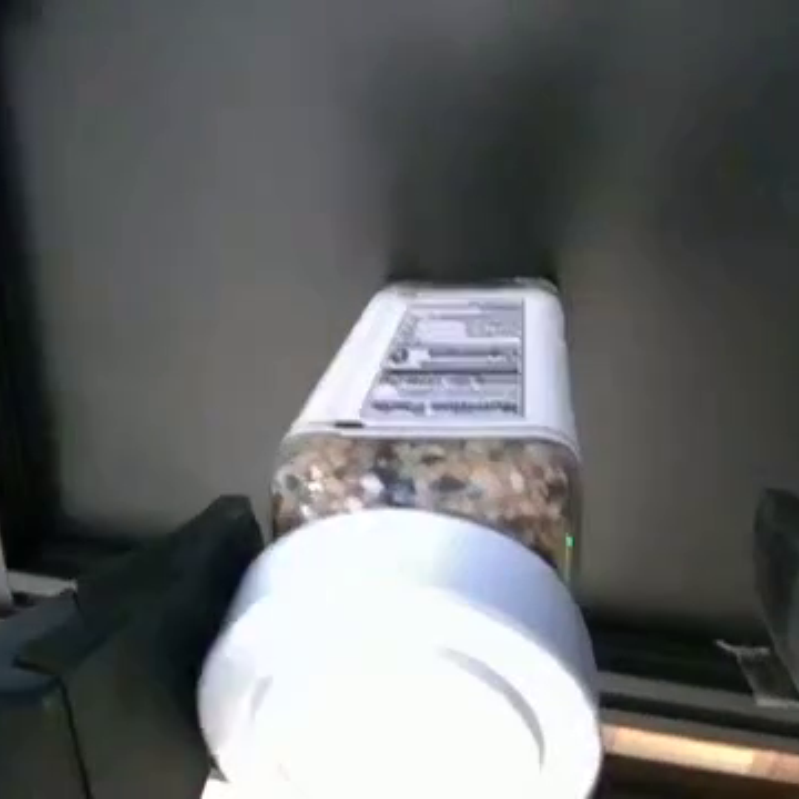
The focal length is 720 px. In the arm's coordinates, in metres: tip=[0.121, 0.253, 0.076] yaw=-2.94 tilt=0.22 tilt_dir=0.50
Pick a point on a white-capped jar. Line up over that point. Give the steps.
White-capped jar: pixel (425, 520)
Spot straight below the gripper: (505, 533)
Offset right in the picture ≈ -0.005 m
Offset up in the picture ≈ 0.018 m
Picture right, in the arm's axes = (cos(yaw), sin(yaw)) = (cos(-2.94), sin(-2.94)) = (-0.980, -0.200)
Picture up, in the arm's axes = (-sin(yaw), cos(yaw)) = (0.200, -0.980)
Move = offset right × picture right + offset up × picture up = -0.005 × (-0.980, -0.200) + 0.018 × (0.200, -0.980) = (0.009, -0.017) m
Target = tip + move = (0.121, 0.253) + (0.009, -0.017) = (0.130, 0.236) m
Length of the move = √(0.009² + (-0.017)²) = 0.019 m
Lined up before moving (within 0.02 m)? 0.019 < 0.02, so yes
